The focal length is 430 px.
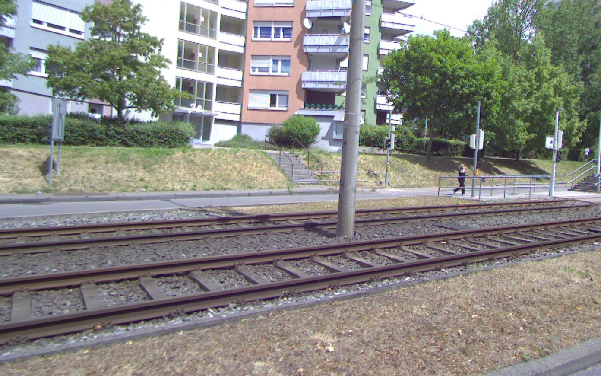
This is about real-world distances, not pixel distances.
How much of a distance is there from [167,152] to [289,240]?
45.6 feet

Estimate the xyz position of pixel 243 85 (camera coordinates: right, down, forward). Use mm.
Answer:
(-4781, -8251, 35690)

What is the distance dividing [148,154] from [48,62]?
8066mm

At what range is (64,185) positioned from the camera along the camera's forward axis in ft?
51.8

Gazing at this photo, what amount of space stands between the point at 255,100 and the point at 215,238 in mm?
28906

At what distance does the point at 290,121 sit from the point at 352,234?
24346 millimetres

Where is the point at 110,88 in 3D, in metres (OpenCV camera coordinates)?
(-9.64, -4.87, 22.01)

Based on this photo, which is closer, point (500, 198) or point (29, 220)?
point (29, 220)

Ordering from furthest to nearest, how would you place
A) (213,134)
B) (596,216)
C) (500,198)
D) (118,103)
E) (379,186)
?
1. (213,134)
2. (118,103)
3. (379,186)
4. (500,198)
5. (596,216)

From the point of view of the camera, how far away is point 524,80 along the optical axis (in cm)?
3112

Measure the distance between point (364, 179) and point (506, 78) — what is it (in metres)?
16.2

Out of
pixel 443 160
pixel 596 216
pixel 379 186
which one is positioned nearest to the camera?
pixel 596 216

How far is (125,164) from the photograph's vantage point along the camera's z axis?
60.0 ft

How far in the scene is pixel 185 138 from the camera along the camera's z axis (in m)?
25.7

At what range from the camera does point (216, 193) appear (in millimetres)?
17163

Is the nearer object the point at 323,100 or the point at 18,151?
the point at 18,151

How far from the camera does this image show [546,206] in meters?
14.6

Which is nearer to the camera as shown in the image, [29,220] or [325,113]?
[29,220]

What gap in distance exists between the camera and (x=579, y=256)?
5.87m

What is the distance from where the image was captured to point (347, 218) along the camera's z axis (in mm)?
8602

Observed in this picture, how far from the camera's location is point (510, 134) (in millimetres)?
30650

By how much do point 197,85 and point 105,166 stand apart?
2022 cm

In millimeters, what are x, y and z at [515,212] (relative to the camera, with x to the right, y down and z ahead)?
(6398, 701, 12340)
